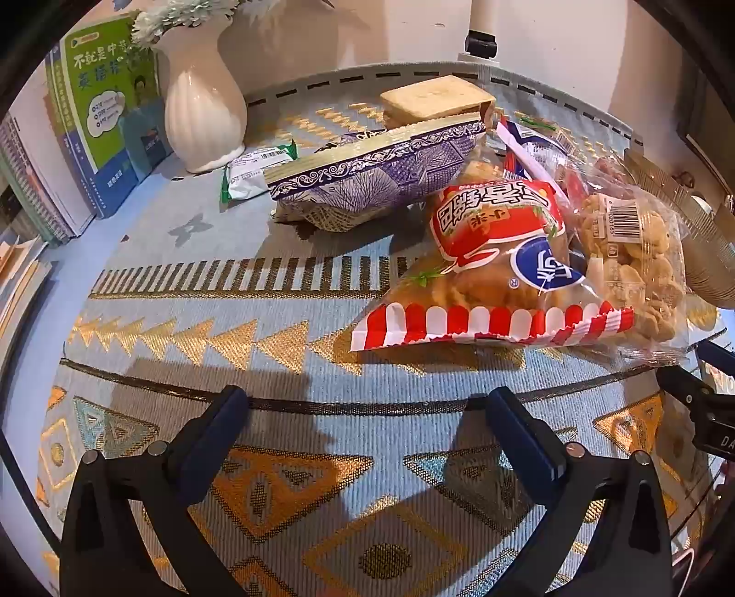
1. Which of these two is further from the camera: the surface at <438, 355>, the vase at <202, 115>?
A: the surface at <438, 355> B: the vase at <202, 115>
B
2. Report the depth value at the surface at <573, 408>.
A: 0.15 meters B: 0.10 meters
B
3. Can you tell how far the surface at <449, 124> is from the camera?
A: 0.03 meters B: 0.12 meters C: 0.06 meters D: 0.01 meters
B
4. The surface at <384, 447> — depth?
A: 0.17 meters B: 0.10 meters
B
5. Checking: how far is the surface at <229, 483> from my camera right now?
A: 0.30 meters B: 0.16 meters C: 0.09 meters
C
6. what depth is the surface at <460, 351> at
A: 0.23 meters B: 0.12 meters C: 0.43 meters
B
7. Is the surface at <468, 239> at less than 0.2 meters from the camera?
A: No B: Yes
B
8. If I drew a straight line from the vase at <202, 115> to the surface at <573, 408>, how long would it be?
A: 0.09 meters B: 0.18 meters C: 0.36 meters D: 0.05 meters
C
